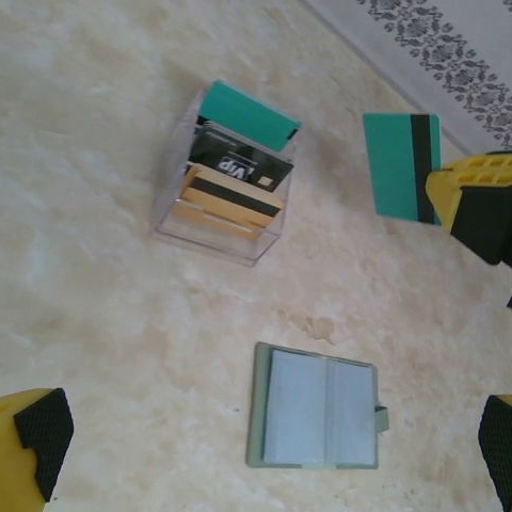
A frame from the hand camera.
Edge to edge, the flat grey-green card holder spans 10.2 centimeters.
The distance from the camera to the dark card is 37.3 centimeters.
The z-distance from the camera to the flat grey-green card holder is 39.6 centimeters.
